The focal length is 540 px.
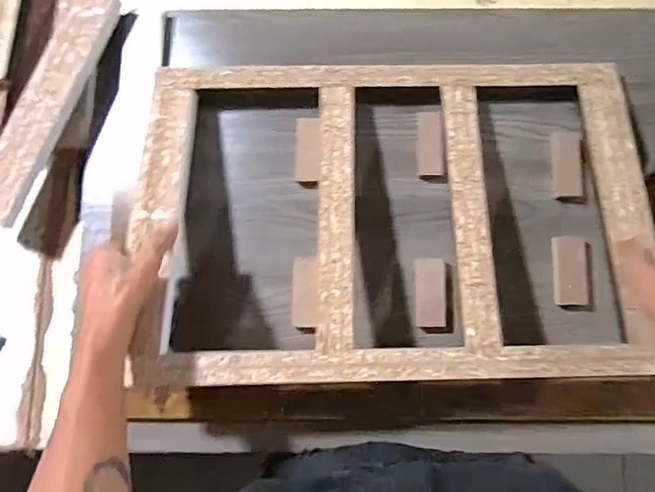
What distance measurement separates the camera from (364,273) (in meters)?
0.651

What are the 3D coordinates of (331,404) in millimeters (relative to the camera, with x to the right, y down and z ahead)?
(7, 190, 661)

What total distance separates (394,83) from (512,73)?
0.471 ft

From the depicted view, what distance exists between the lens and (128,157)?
0.688m

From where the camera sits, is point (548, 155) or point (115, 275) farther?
point (548, 155)

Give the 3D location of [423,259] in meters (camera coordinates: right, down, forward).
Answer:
(0.116, 0.016, 0.642)

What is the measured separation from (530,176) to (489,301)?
19.8 cm

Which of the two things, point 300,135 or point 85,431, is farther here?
point 300,135

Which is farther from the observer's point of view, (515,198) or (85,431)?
(515,198)

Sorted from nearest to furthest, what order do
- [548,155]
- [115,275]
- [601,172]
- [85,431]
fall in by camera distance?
[85,431]
[115,275]
[601,172]
[548,155]

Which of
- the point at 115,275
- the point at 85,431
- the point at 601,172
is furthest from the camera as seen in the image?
the point at 601,172

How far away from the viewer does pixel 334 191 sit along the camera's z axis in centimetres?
59.9

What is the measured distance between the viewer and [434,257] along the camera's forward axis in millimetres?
636

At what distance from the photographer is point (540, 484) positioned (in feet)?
1.334

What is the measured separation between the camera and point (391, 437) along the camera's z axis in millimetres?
635

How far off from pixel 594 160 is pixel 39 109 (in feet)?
2.105

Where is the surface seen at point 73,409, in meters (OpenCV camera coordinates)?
(-0.196, 0.127, 0.448)

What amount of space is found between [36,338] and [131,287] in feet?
0.859

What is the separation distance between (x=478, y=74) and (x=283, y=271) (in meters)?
0.336

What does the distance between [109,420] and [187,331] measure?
0.641 ft

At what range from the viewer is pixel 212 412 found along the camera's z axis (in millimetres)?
638

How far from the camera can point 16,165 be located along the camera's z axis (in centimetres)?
64.3

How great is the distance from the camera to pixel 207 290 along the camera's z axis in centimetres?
66.8
